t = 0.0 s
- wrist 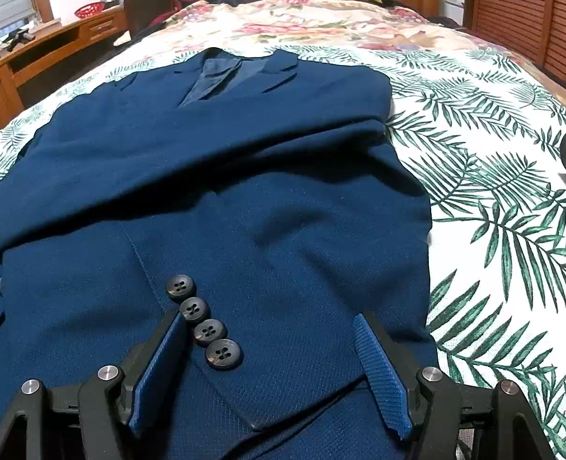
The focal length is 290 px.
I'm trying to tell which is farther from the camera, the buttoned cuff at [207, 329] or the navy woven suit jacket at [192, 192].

The navy woven suit jacket

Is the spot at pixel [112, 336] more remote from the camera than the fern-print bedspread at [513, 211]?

No

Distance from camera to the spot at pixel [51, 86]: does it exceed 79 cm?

Yes

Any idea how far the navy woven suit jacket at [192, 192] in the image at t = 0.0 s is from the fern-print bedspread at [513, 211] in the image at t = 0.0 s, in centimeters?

22.3 cm

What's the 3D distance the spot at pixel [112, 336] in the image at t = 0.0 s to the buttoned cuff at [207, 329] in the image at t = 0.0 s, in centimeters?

4.2 cm

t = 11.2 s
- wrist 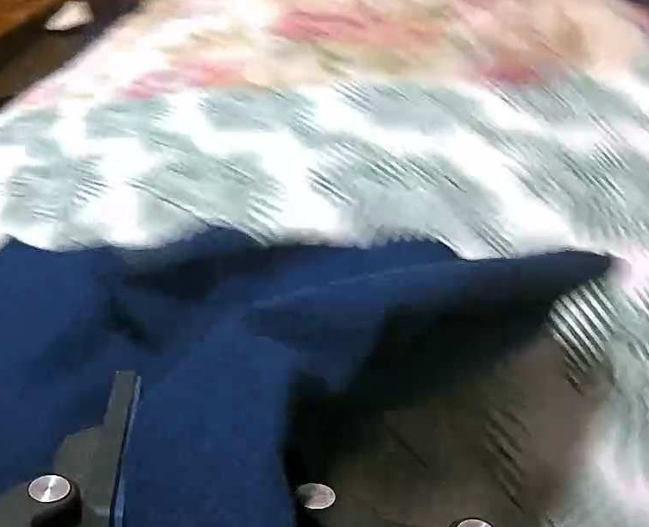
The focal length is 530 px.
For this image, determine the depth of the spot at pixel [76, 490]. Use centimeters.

7.4 cm

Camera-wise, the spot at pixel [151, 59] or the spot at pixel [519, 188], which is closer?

The spot at pixel [519, 188]

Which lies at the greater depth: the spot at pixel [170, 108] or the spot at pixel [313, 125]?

The spot at pixel [170, 108]

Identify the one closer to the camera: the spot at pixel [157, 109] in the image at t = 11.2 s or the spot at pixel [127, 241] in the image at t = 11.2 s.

The spot at pixel [127, 241] in the image at t = 11.2 s

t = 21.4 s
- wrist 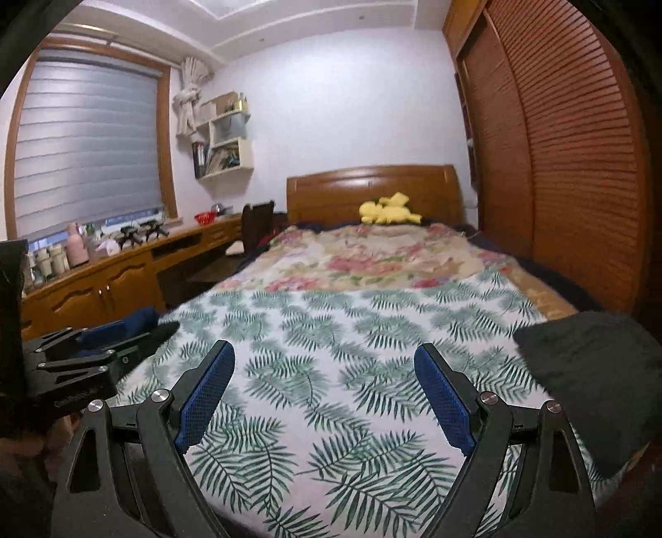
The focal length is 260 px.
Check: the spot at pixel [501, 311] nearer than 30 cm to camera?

No

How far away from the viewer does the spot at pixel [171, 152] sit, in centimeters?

180.3 cm

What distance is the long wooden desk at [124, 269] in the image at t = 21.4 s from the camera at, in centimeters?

107.3 cm

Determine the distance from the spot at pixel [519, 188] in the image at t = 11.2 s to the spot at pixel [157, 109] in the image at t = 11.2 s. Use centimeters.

52.3 cm

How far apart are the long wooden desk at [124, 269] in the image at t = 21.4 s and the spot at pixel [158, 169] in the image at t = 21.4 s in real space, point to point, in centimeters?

118.0 cm

